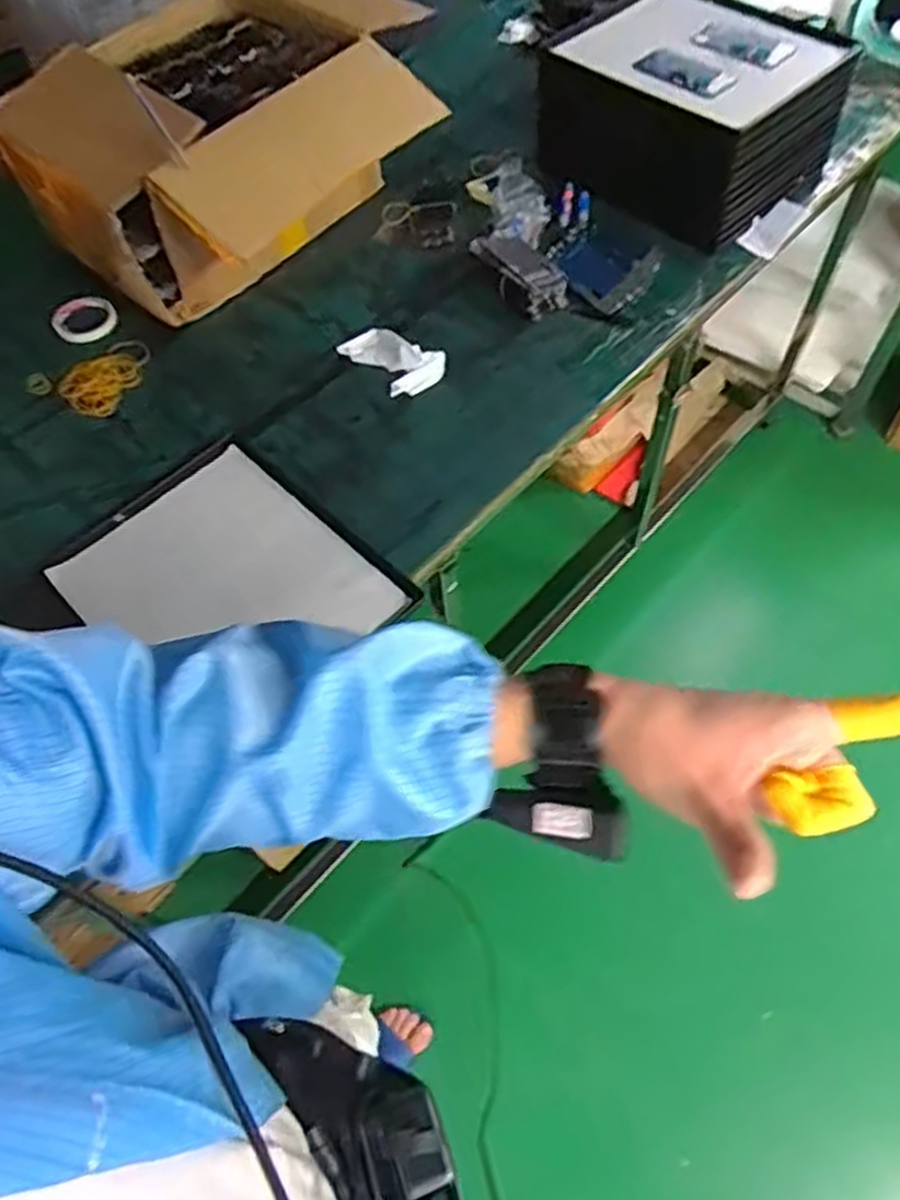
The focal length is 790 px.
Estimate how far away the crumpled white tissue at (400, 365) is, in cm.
108.8
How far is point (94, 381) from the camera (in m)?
1.096
